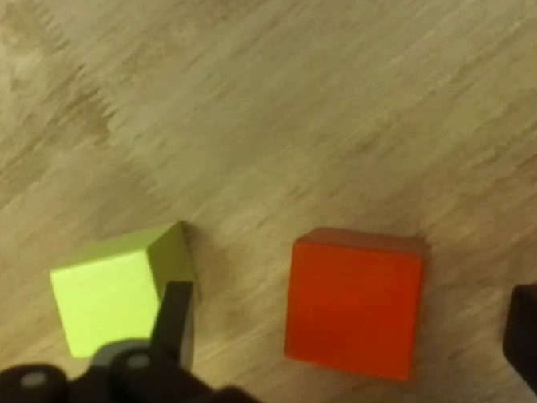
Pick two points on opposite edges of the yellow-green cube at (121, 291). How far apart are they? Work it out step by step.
Actual span ~ 4.2 cm
Opposite edges: (57, 309), (192, 272)
Span in the image = sqrt((192 - 57)**2 + (309 - 272)**2) = 140 px
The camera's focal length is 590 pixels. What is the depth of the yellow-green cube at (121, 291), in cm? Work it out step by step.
Distance = focal length * actual span / span in the image = 590 * 4.2 / 140 = 17.7 cm
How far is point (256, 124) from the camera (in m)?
0.178
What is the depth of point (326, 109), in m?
0.171
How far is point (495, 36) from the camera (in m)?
0.154
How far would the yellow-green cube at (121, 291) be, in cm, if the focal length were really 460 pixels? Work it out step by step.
Distance = focal length * actual span / span in the image = 460 * 4.2 / 140 = 13.8 cm
